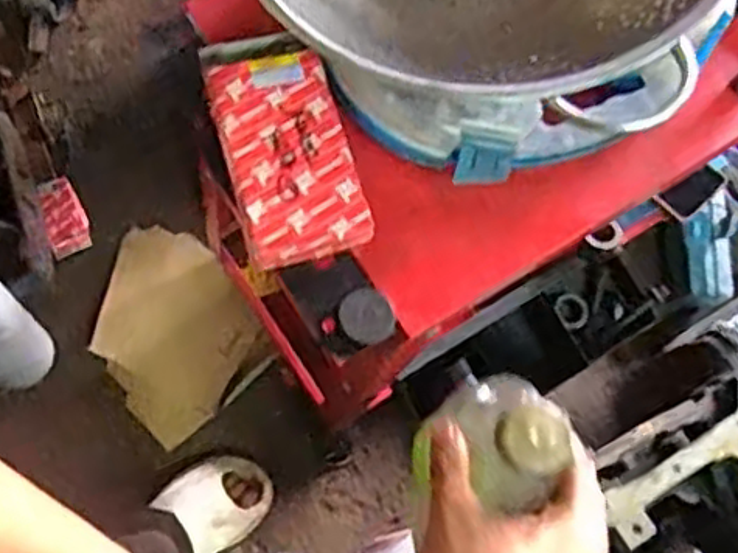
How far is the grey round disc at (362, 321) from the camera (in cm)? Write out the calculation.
Edges: (366, 285), (365, 348)
Real size ≈ 4.6 cm
Size in pixels = √((366 − 365)² + (348 − 285)²) = 63 px
Focal length ≈ 900 px
Distance from the camera = focal length × real size / size in pixels = 900 × 4.6 / 63 = 65.7 cm
